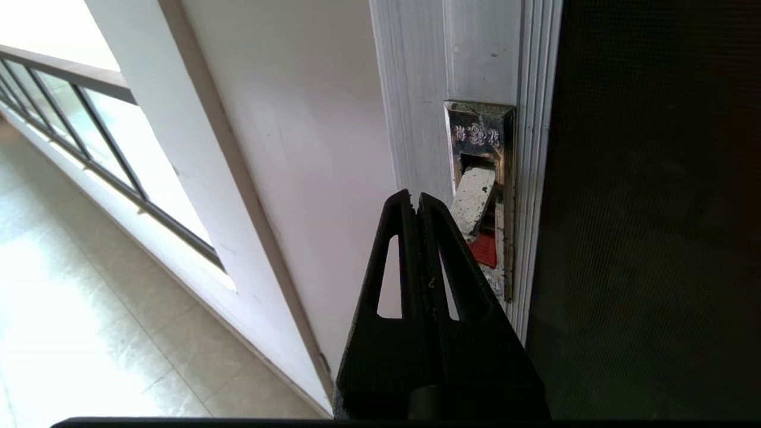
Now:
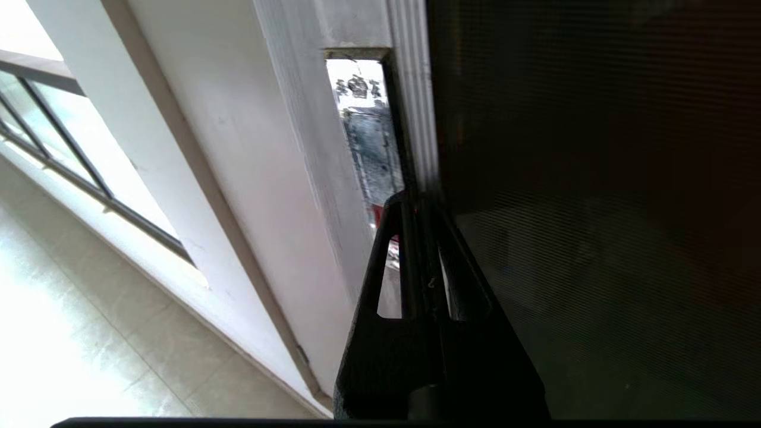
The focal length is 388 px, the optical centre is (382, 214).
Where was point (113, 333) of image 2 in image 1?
[139, 331]
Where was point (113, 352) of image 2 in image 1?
[138, 349]
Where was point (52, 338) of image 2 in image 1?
[81, 332]
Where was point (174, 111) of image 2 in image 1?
[222, 123]
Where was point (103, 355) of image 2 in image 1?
[129, 352]
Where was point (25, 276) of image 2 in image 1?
[59, 271]
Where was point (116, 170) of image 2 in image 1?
[154, 174]
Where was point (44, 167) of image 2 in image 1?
[84, 168]
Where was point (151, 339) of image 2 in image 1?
[175, 339]
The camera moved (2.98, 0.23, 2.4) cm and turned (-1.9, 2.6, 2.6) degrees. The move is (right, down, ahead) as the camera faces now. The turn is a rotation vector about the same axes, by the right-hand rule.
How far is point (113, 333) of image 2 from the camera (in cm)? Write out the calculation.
Match in image 1: (139, 331)
Lens distortion: small
With the camera's turn undone = (139, 331) rotated by (1.9, -2.6, -2.6) degrees = (122, 332)
Shift in x = 122 − 113 = 9 px, too small to triangulate
Depth by eye ≈ 199.9 cm
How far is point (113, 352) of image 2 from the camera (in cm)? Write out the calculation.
Match in image 1: (138, 349)
Lens distortion: small
With the camera's turn undone = (138, 349) rotated by (1.9, -2.6, -2.6) degrees = (122, 350)
Shift in x = 122 − 113 = 9 px, too small to triangulate
Depth by eye ≈ 191.0 cm
